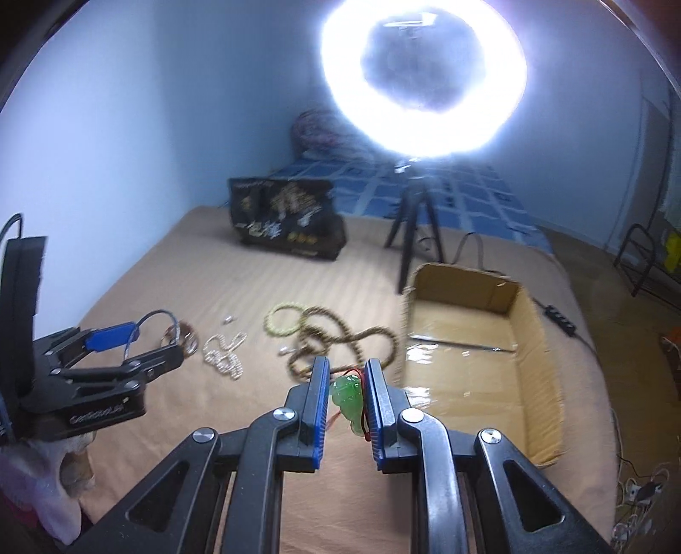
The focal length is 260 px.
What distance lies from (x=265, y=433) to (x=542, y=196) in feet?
6.32

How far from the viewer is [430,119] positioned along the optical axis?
272 mm

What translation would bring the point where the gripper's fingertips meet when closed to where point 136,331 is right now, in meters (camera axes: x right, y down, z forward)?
(-0.192, -0.004, 0.057)

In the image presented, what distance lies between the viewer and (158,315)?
0.37 m

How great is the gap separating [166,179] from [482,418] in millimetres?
812

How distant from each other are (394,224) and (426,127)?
0.20 metres

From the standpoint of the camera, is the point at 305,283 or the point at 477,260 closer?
the point at 305,283

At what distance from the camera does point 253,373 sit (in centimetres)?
29.7

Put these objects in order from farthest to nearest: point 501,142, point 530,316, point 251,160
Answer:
1. point 501,142
2. point 251,160
3. point 530,316

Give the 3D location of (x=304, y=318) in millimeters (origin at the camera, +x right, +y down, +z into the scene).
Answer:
(-53, 30, 359)

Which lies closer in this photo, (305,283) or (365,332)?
(365,332)

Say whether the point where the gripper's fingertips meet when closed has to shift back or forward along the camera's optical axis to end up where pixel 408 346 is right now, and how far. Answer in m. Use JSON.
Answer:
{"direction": "forward", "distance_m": 0.187}

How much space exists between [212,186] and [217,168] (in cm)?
6.4

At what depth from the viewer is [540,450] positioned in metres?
0.17

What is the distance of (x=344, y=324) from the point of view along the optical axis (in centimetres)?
34.7

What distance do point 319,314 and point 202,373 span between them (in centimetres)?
18.1

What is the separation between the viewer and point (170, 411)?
25.0 cm

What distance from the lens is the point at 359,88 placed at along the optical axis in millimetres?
278

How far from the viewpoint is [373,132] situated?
30.9cm

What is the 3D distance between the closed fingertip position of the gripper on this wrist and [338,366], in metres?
0.18

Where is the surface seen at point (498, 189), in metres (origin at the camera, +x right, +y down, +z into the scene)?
(0.647, -0.444, 0.887)

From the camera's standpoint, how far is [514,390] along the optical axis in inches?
10.08

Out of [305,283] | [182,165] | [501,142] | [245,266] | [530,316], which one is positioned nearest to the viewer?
[530,316]

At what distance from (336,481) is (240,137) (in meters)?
0.97

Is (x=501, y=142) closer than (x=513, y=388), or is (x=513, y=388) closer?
(x=513, y=388)

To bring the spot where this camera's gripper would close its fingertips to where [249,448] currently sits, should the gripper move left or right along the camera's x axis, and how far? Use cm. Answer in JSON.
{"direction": "left", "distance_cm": 2.6}

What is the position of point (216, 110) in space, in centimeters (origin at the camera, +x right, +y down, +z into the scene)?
(-39.1, -57.8, 59.3)
